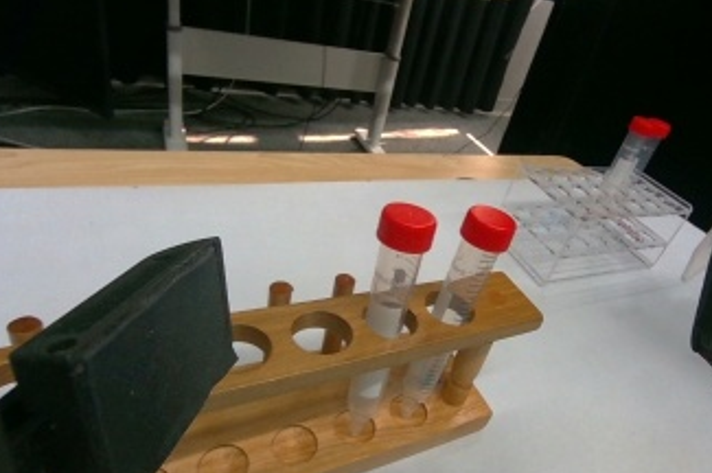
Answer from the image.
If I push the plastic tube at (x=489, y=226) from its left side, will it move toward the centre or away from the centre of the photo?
Away from the centre
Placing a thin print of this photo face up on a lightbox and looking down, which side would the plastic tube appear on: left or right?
Right
